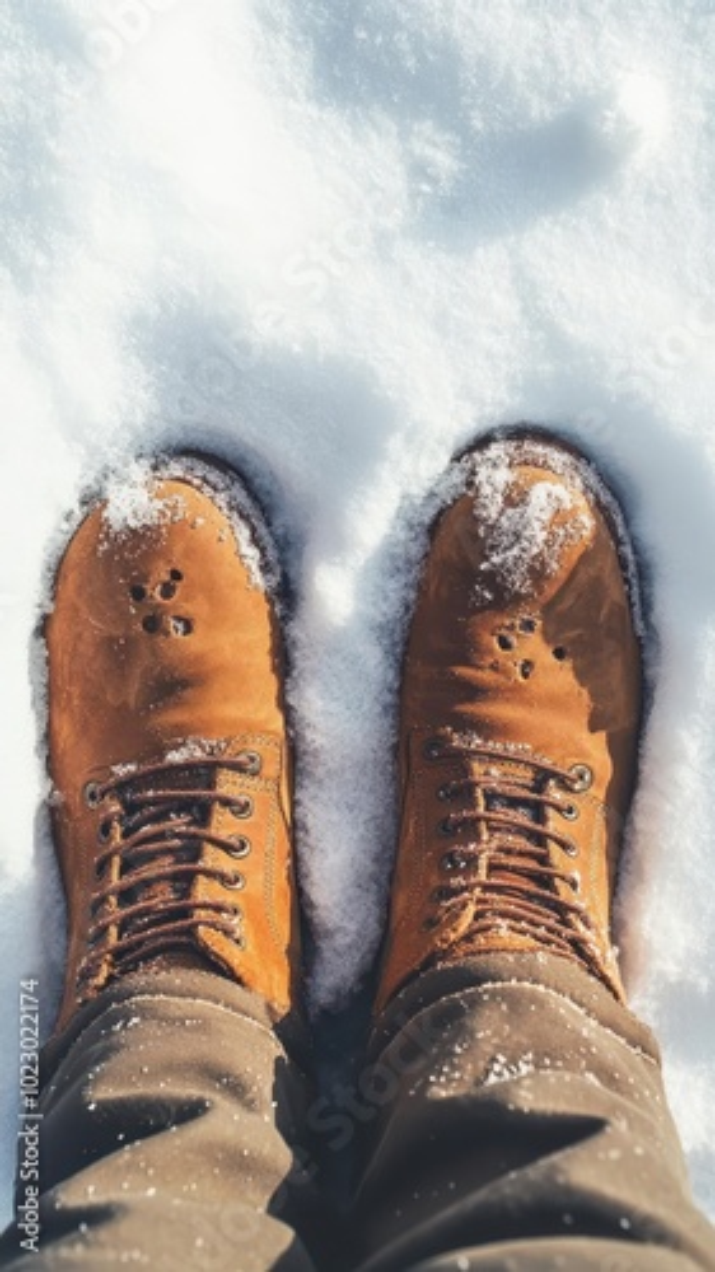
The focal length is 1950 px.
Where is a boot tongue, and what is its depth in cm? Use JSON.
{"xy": [164, 838], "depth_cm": 86.2}
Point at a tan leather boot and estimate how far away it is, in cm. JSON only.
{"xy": [515, 721], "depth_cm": 88.6}
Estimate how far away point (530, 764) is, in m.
0.879
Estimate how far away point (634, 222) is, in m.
0.895
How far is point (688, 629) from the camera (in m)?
0.892
